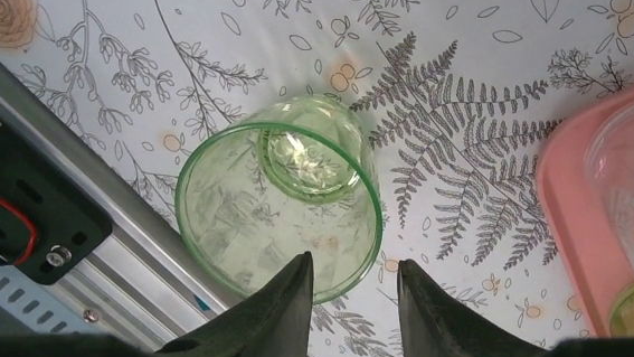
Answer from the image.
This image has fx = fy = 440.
Input: Would the tool's pointing direction hit within 50 mm of the salmon-pink tray at 568,206?
Output: No.
Input: Tell me the along-axis distance from the gripper's tips to the salmon-pink tray at 568,206. Roughly is fine.
Output: I'd say 62 mm.
